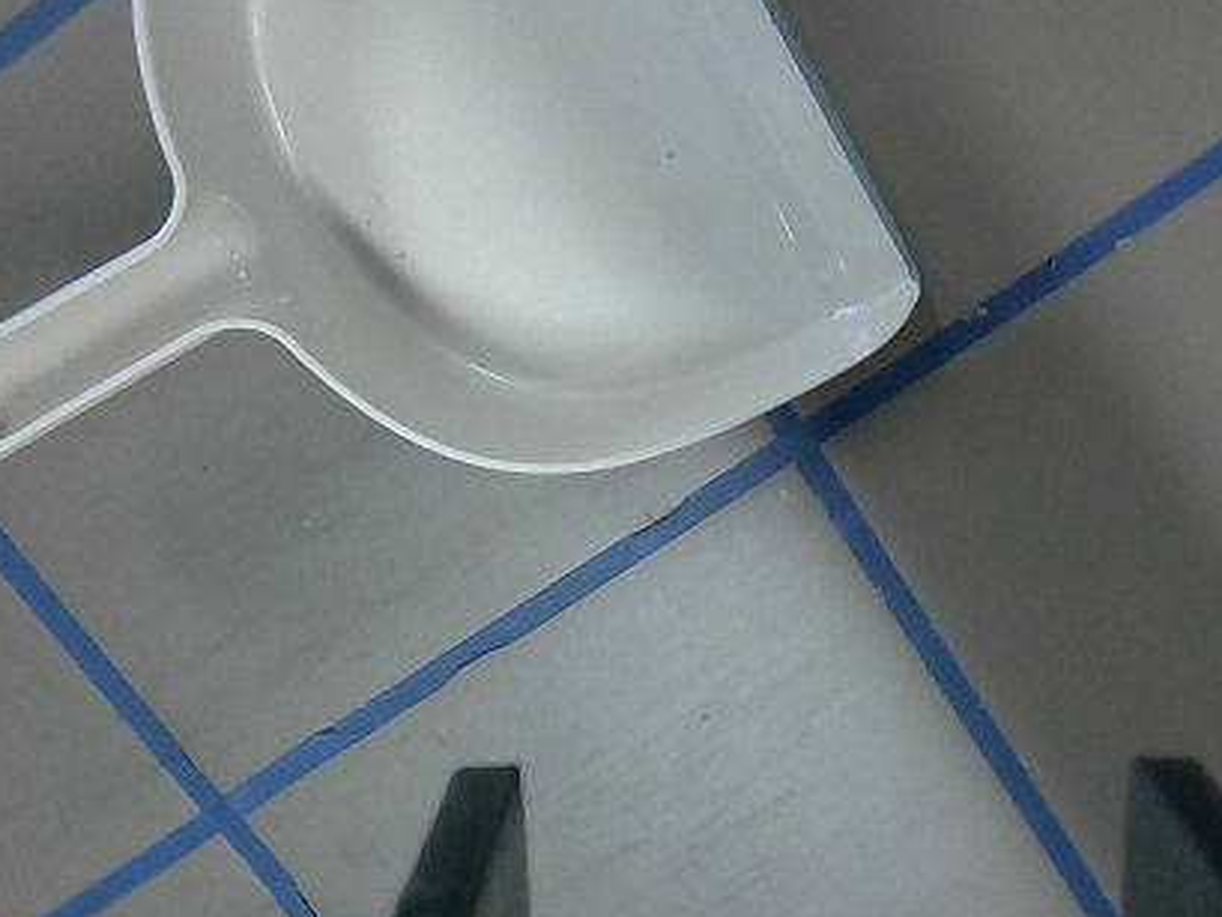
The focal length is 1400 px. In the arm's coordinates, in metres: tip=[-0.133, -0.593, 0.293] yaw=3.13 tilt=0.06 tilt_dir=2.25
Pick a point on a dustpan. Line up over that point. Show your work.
Dustpan: pixel (494, 138)
Where the gripper would land: (751, 361)
Error right in the picture: about -0.076 m
Error up in the picture: about 0.068 m
Picture right, in the arm's axes = (cos(yaw), sin(yaw)) = (cos(3.13), sin(3.13)) = (-1.000, 0.012)
Picture up, in the arm's axes = (-sin(yaw), cos(yaw)) = (-0.012, -1.000)
Move = error right * picture right + error up * picture up = -0.076 * (-1.000, 0.012) + 0.068 * (-0.012, -1.000) = (0.075, -0.069) m
New position = tip + move = (-0.133, -0.593) + (0.075, -0.069) = (-0.058, -0.662) m
Length of the move = sqrt(0.075^2 + (-0.069)^2) = 0.102 m
Lined up already (within 0.02 m)? 0.102 >= 0.02, so no
